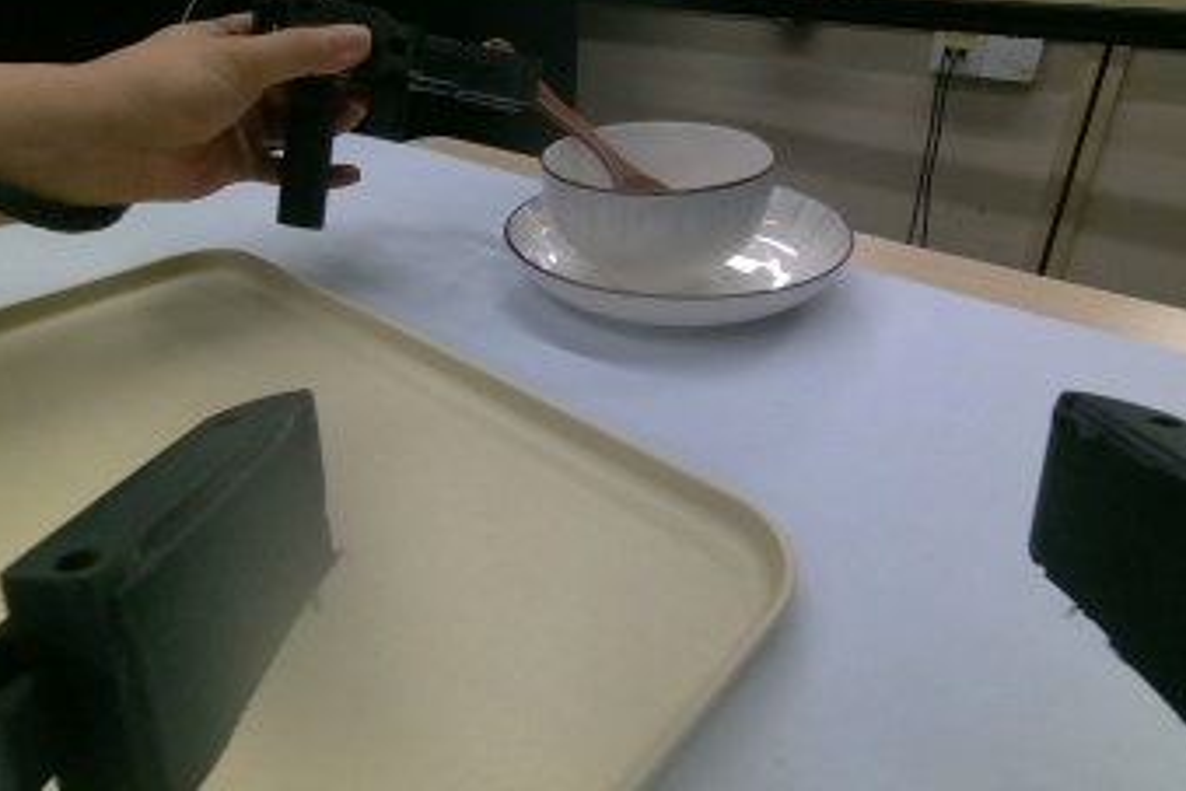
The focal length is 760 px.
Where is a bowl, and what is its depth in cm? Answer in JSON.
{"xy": [655, 239], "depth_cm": 33.9}
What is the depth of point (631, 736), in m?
0.19
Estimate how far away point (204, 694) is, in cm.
6.7
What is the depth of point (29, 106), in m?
0.29
